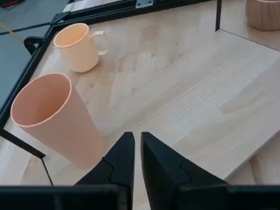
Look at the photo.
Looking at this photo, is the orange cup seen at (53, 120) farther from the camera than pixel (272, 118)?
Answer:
No
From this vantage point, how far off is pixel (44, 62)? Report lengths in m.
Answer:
Roughly 0.583m
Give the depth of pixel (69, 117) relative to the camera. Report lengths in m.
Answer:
Roughly 0.227m
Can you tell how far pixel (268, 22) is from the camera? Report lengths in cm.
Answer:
Roughly 43.5cm
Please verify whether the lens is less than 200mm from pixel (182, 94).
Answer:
No
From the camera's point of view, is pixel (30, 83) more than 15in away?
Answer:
No
